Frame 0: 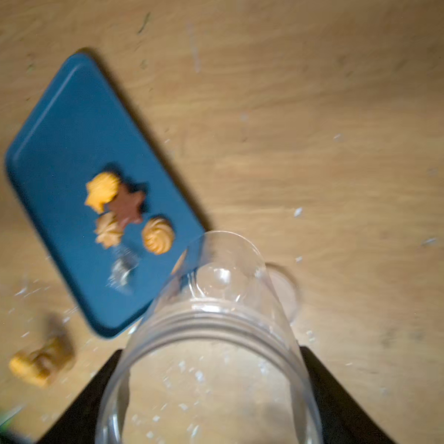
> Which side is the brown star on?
left
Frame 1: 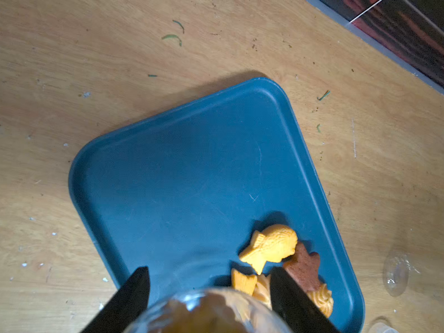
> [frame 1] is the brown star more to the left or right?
right
